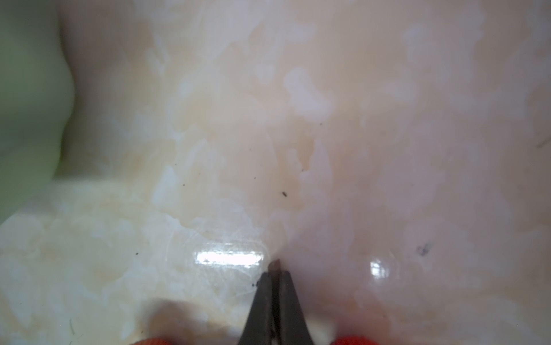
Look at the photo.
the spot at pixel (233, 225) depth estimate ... 101 millimeters
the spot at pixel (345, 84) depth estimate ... 83 millimeters
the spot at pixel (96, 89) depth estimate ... 109 millimeters
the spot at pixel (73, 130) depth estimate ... 115 millimeters
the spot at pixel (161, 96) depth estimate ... 102 millimeters
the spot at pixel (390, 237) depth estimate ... 86 millimeters
